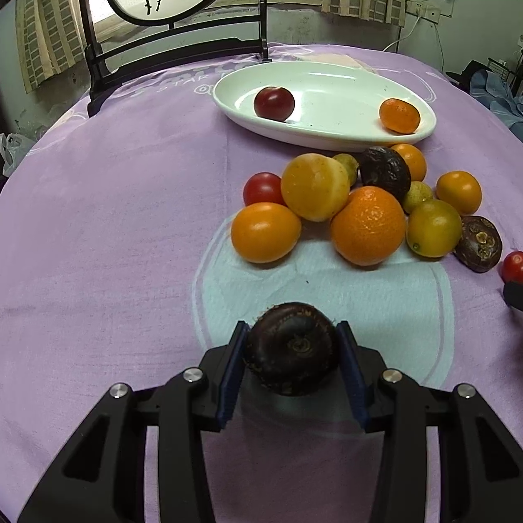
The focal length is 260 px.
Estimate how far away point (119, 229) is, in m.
0.161
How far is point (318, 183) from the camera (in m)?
0.126
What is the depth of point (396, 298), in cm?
14.0
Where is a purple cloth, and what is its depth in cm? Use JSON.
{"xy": [103, 242], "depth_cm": 15.4}
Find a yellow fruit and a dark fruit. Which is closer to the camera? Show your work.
Yellow fruit: pixel (315, 182), depth ≈ 12.6 cm
Dark fruit: pixel (292, 342), depth ≈ 10.4 cm
Depths: 10.4 < 12.6
Answer: dark fruit
